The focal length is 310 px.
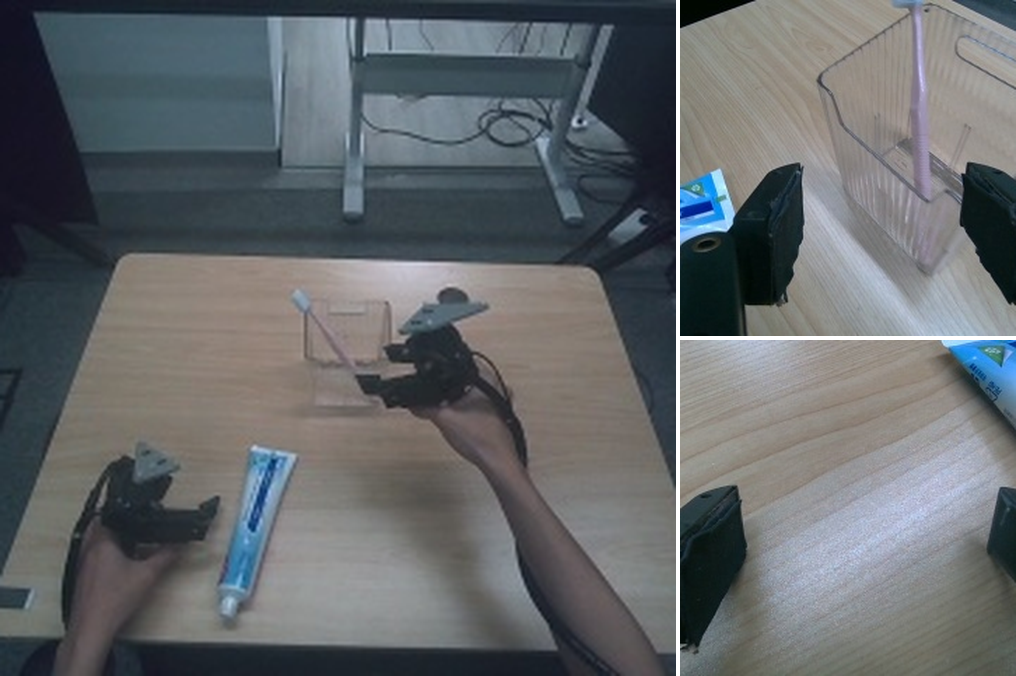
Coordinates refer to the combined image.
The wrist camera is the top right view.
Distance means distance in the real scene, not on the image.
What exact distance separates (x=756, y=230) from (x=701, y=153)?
24.0cm

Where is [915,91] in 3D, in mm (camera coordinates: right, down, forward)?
(41, -46, 180)

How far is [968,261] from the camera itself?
0.673 ft

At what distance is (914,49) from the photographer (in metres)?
0.179

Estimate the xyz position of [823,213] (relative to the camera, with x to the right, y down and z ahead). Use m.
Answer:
(-0.019, 0.035, 0.234)

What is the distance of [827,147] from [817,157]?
13mm

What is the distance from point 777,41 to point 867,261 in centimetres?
29.5

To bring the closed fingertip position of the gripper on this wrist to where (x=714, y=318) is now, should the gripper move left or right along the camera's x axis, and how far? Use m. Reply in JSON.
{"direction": "left", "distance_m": 0.034}

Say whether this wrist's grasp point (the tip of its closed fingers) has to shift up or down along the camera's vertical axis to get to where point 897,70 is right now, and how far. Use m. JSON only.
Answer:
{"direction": "up", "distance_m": 0.072}

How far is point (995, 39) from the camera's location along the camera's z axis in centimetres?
16.2

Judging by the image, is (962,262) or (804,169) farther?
(804,169)

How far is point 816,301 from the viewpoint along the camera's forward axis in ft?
0.649

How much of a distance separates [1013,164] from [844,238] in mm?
127

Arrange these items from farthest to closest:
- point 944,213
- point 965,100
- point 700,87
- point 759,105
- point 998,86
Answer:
point 700,87
point 759,105
point 965,100
point 998,86
point 944,213

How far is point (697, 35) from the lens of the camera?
397 millimetres

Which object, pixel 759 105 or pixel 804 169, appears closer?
pixel 804 169

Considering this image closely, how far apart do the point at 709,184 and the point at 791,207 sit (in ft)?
0.619

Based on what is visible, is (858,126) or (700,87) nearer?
(858,126)

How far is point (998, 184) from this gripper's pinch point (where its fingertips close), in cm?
4.1

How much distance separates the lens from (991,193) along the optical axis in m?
0.082

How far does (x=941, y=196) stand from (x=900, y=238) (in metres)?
0.084

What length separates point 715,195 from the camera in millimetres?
240

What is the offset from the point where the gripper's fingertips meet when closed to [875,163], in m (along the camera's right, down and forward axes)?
(0.002, -0.009, 0.048)

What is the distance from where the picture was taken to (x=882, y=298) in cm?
19.6

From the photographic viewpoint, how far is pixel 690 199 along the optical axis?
0.766 feet

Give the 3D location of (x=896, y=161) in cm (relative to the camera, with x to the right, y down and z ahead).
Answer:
(4.1, -0.5, 25.7)

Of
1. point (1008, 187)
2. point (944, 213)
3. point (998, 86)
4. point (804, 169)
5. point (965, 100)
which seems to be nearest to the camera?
point (1008, 187)
